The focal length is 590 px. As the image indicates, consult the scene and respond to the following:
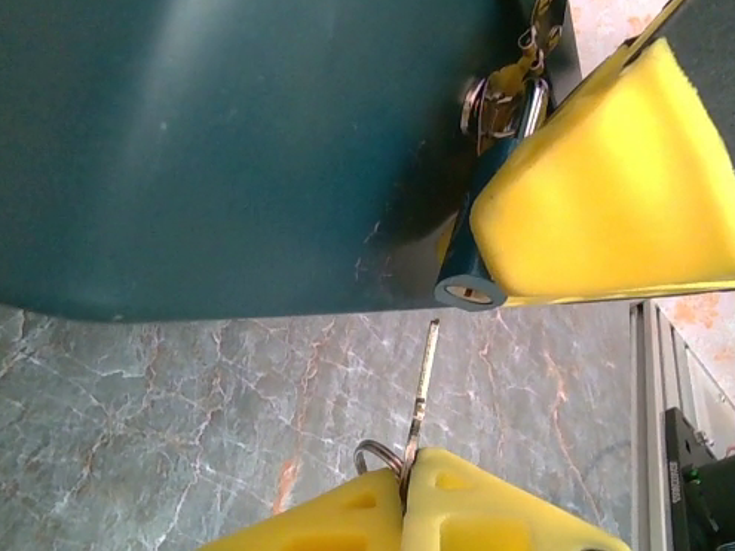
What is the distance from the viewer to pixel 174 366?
181 millimetres

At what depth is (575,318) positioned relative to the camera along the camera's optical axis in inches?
17.99

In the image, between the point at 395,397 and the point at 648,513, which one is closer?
the point at 395,397

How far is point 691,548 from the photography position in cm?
36.8

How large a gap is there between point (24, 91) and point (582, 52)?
0.666 meters

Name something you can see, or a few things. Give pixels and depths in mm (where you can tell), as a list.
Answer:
- thin silver key (425, 375)
- tiny dark brassy padlock (504, 101): 102 mm
- blue swirl-painted rectangular box (196, 107): 51 mm

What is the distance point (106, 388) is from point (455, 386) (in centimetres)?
16.8

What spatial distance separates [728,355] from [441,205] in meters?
0.709

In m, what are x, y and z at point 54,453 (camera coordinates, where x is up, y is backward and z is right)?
(-0.043, -0.145, -0.076)

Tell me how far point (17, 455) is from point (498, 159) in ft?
0.417

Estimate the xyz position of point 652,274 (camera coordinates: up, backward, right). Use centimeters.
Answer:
(0.0, -8.2, 4.1)

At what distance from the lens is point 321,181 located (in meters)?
0.072

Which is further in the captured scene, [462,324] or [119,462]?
[462,324]

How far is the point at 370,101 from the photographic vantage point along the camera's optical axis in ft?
0.242

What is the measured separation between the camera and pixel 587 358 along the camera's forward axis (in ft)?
1.411

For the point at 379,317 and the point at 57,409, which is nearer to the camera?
the point at 57,409

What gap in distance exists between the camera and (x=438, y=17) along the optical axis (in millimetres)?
78

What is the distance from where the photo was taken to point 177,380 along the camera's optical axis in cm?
17.9
